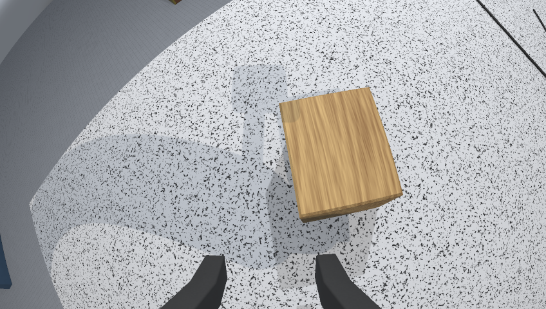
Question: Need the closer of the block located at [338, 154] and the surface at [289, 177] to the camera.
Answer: block located at [338, 154]

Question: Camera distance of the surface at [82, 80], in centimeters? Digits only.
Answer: 128.1

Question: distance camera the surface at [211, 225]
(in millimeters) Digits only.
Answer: 165

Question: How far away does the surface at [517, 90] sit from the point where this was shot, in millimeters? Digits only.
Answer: 157

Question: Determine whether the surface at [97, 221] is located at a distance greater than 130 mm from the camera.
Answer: yes

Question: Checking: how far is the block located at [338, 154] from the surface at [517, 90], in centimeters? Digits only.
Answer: 22.2

